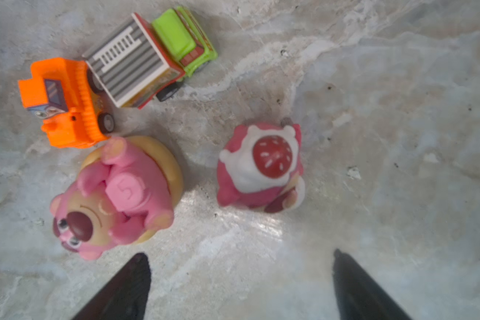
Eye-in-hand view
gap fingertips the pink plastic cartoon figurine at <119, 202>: 6.1 cm
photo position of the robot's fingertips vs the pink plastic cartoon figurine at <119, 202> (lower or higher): lower
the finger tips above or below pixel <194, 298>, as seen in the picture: above
